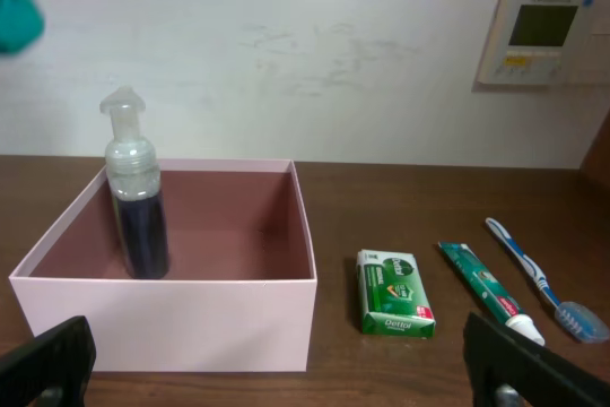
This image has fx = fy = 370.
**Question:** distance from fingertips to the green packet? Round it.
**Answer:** Approx. 10 inches

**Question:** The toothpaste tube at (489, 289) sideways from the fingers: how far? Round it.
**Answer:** 8 inches to the right

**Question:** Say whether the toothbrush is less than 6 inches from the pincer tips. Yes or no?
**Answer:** No

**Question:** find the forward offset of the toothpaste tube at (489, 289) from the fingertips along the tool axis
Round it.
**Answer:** Approx. 8 inches

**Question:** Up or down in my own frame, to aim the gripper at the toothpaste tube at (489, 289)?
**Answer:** Down

